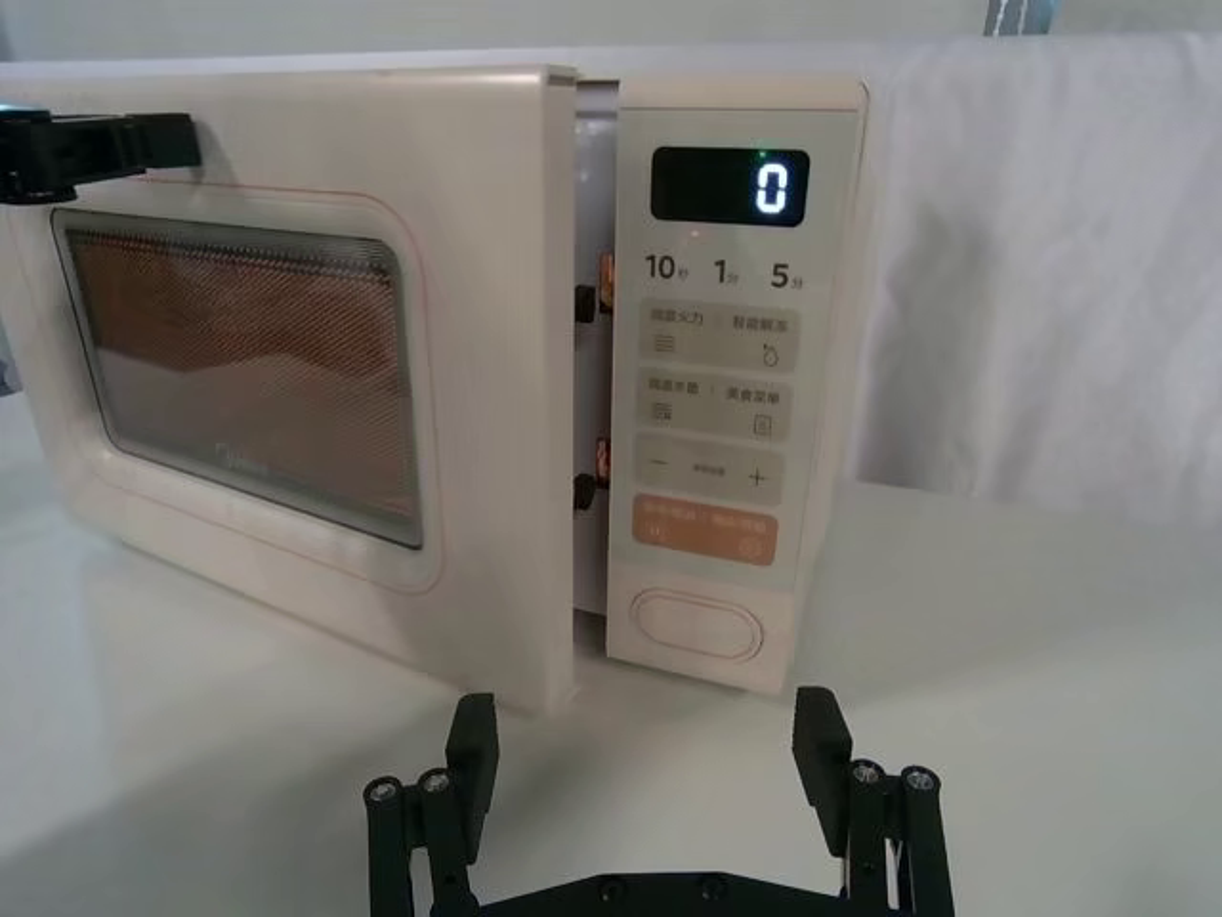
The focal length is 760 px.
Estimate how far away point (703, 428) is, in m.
0.289
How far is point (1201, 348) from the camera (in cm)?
53.5
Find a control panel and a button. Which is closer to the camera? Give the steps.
Control panel: pixel (716, 413), depth ~ 28.5 cm
Button: pixel (697, 621), depth ~ 32.4 cm
Compare the depths: 28.5 < 32.4
Answer: control panel
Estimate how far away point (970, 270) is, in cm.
56.4
